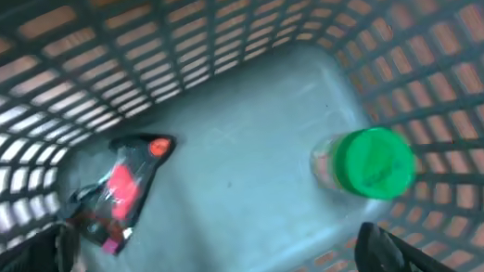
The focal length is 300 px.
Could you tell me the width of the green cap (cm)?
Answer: 7.1
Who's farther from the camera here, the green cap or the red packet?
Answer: red packet
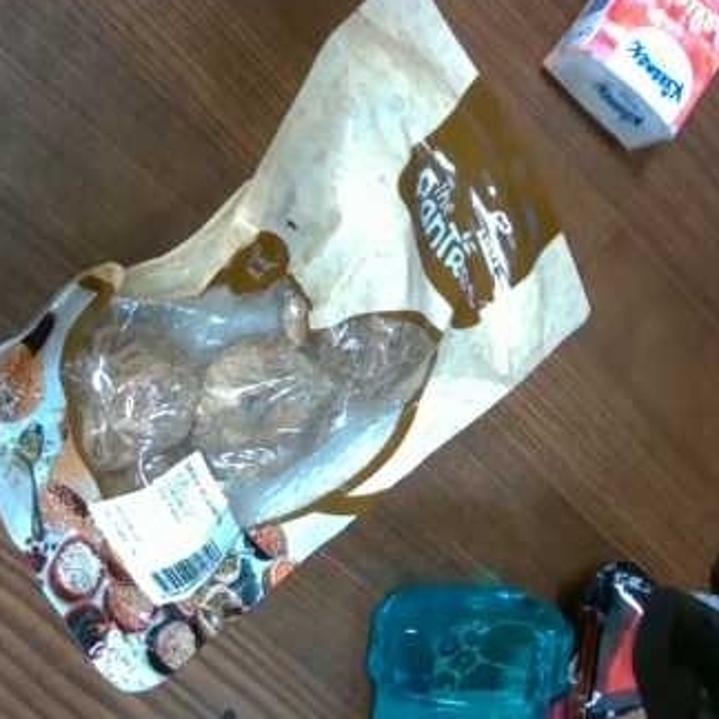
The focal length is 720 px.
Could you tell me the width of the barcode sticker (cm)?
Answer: 4.0
